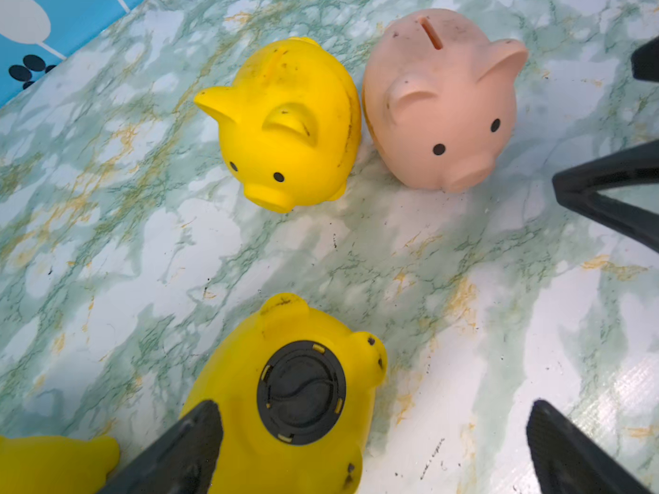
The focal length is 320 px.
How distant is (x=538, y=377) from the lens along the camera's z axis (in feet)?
0.66

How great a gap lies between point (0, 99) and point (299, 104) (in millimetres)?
489

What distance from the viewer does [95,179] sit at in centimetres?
36.0

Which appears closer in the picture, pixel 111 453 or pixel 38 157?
pixel 111 453

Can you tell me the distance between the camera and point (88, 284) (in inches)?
12.83

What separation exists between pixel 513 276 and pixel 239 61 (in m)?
0.34

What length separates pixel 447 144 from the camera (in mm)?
184

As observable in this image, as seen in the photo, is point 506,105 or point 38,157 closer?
point 506,105

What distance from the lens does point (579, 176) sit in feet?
0.37

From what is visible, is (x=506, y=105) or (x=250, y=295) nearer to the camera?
(x=506, y=105)

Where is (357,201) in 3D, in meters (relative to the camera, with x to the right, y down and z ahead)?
(0.027, -0.037, 0.273)

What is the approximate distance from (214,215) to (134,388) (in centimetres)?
14.9

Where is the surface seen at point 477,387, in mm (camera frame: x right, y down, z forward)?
(104, 91, 212)

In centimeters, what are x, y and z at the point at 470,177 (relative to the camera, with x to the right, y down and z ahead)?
(9.4, -4.3, 19.9)

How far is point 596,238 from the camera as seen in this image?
21.3 cm

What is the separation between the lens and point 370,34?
0.32m

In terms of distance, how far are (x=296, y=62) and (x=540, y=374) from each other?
25.5 cm

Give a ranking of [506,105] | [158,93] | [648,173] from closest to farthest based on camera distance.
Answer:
[648,173] → [506,105] → [158,93]

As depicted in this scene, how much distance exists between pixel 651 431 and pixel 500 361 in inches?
3.66

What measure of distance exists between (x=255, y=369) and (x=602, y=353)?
0.22m

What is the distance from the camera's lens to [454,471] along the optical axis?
20.4cm

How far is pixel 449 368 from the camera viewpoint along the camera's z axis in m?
0.22

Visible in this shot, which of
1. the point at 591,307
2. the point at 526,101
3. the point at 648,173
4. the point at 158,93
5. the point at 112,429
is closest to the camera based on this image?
the point at 648,173
